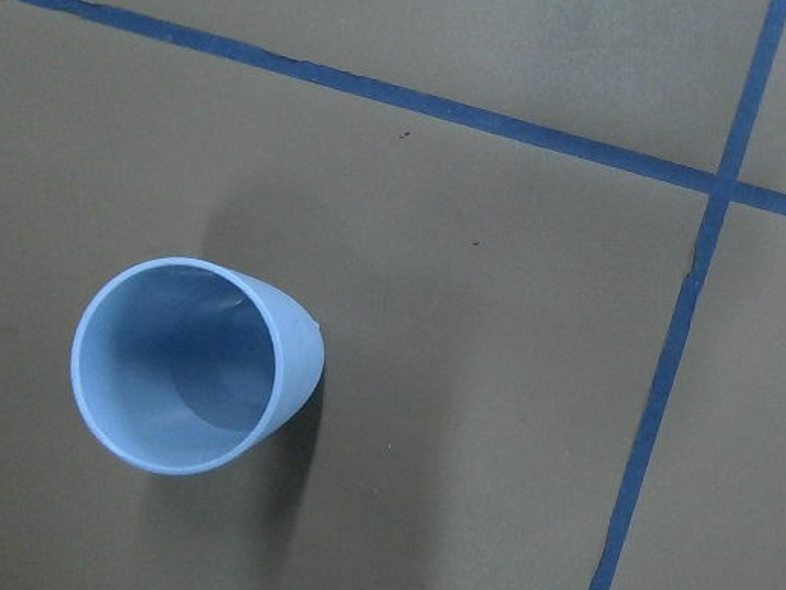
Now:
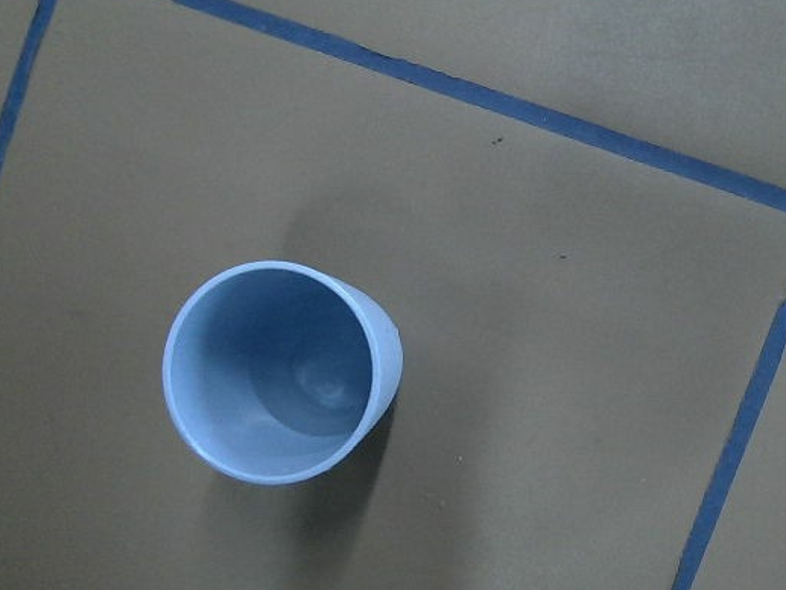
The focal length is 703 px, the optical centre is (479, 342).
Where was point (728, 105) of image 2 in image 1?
[623, 88]
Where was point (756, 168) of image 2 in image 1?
[653, 146]
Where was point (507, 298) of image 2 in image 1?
[424, 287]
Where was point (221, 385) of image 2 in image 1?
[138, 385]
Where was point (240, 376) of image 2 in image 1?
[161, 376]
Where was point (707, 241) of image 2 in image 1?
[612, 219]
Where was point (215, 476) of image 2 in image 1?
[150, 480]
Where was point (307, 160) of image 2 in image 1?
[221, 164]
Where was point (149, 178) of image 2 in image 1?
[67, 191]
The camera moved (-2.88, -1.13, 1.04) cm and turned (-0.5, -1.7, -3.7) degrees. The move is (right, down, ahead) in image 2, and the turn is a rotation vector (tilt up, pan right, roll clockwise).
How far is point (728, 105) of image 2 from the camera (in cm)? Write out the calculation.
Match in image 1: (623, 88)
Lens distortion: small
Without the rotation = (623, 88) rotated by (0.5, 1.7, 3.7) degrees = (662, 90)
Disparity in x = 662 - 728 = -66 px
Pixels from centre = 662 - 479 = 183 px
Depth = (focal length * move right - pixels from centre * move ahead) / disparity = (703 * (-2.88) - 183 * 1.04) / (-66) = (-2024.64 - 190.32) / (-66) = -2214.96 / (-66) = 33.6 cm
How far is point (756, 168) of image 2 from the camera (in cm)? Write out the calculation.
Match in image 1: (653, 146)
Lens distortion: small
Without the rotation = (653, 146) rotated by (0.5, 1.7, 3.7) degrees = (688, 150)
Disparity in x = 688 - 756 = -68 px
Pixels from centre = 688 - 479 = 209 px
Depth = (focal length * move right - pixels from centre * move ahead) / disparity = (703 * (-2.88) - 209 * 1.04) / (-68) = (-2024.64 - 217.36) / (-68) = -2242 / (-68) = 33.0 cm
